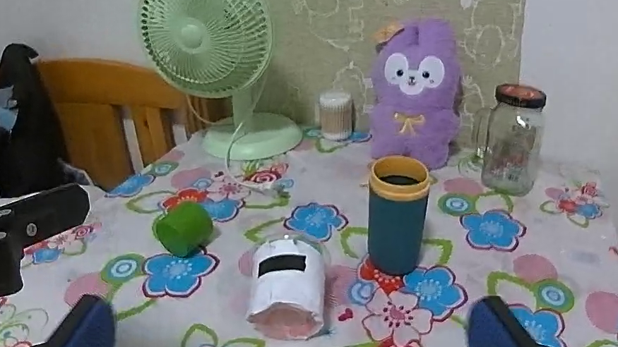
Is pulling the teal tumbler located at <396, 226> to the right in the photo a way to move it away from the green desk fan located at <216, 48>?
Yes.
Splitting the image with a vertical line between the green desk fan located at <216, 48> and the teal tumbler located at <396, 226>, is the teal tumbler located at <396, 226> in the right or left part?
Right.
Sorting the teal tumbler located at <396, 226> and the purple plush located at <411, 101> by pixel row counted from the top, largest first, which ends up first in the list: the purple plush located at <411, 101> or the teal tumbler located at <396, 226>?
The teal tumbler.
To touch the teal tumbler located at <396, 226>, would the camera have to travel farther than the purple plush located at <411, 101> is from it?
No.
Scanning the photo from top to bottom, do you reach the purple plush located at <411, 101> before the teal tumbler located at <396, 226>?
Yes.
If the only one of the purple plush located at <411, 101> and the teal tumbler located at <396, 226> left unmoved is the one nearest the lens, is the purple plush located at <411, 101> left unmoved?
No.
